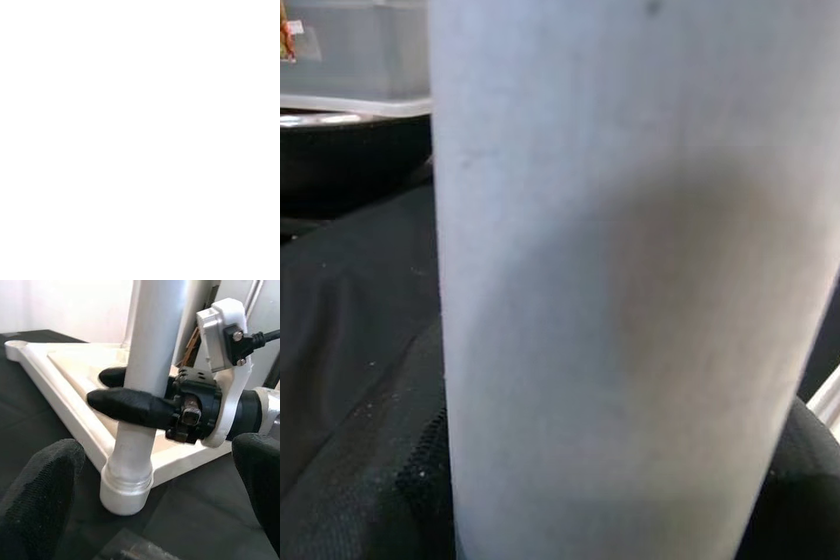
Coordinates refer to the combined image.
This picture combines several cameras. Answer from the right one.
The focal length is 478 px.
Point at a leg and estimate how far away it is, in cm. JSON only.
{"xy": [617, 265], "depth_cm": 5.1}
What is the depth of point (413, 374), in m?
0.07
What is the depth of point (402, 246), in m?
0.36
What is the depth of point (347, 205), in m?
0.44
